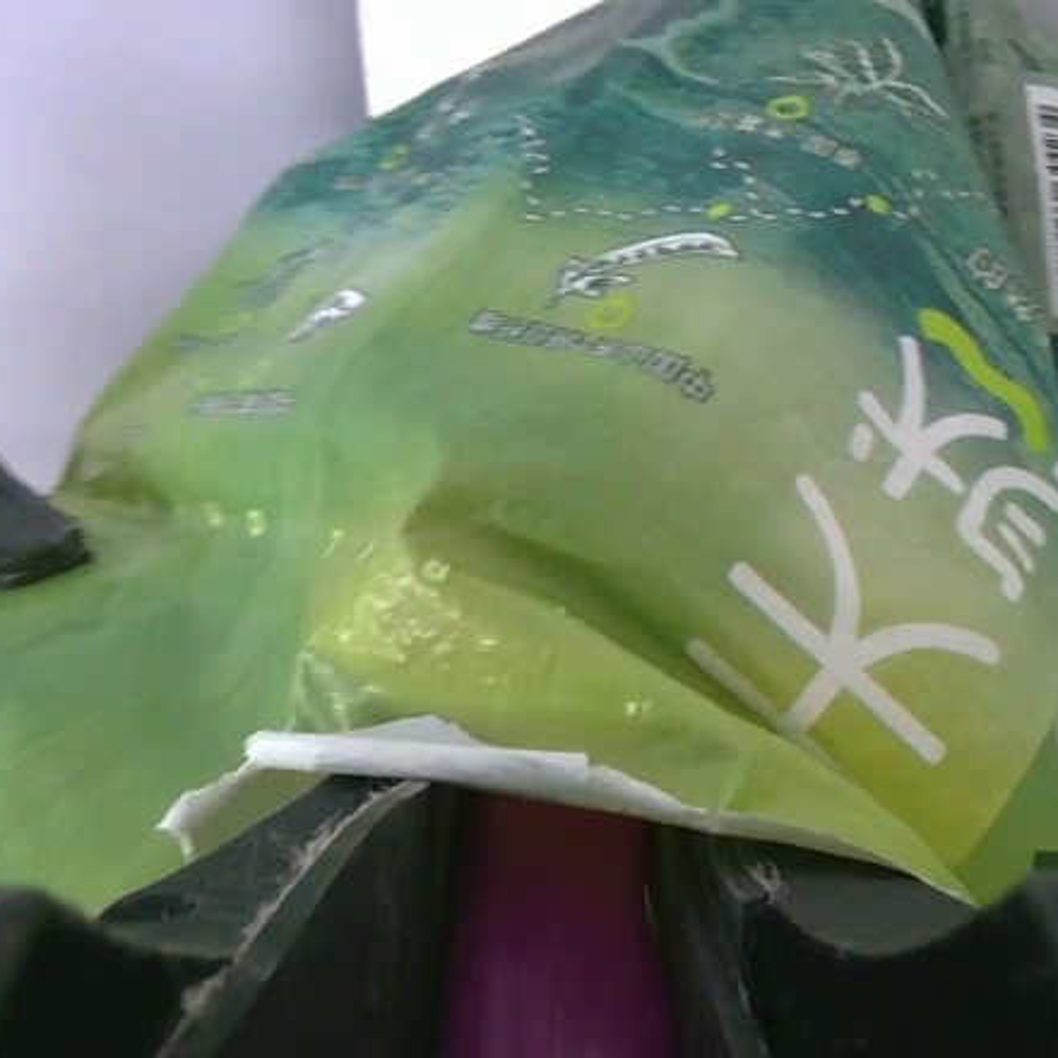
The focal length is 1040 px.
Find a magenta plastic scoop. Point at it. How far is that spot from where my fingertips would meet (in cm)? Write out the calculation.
Where the fingertips would meet: at (558, 699), depth ≈ 14.9 cm
Magenta plastic scoop: at (554, 984), depth ≈ 9.3 cm
Ahead = object depth - fingertip depth = 9.3 - 14.9 = -5.6 cm
Right of the fingertips ≈ 0.0 cm
Down from the fingertips ≈ 1.9 cm
Distance = √(ahead² + right² + down²) = √((-5.6)² + 0.0² + 1.9²) = 5.9 cm
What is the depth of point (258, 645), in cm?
13.3
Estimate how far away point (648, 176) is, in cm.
14.0
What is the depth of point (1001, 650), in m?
0.11
